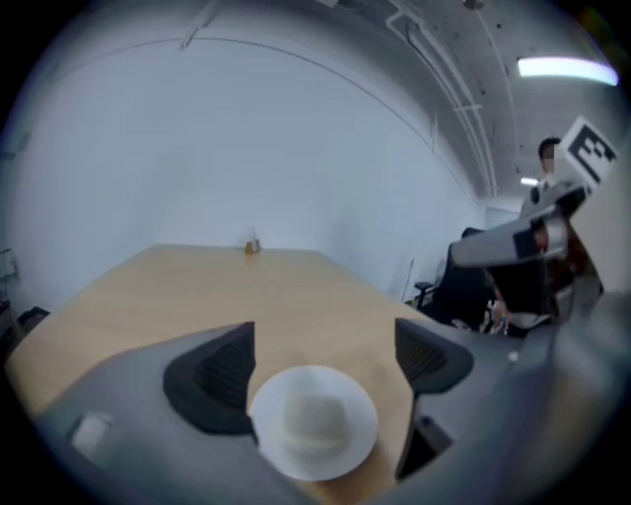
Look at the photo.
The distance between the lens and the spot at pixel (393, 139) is 42.2 in.
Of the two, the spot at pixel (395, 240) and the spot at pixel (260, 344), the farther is the spot at pixel (395, 240).
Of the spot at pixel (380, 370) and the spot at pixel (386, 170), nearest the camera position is the spot at pixel (380, 370).
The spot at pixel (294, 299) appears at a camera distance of 15.2 in.
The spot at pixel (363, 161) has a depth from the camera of 39.0 in.
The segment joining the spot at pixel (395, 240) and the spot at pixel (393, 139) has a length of 37.4 in.
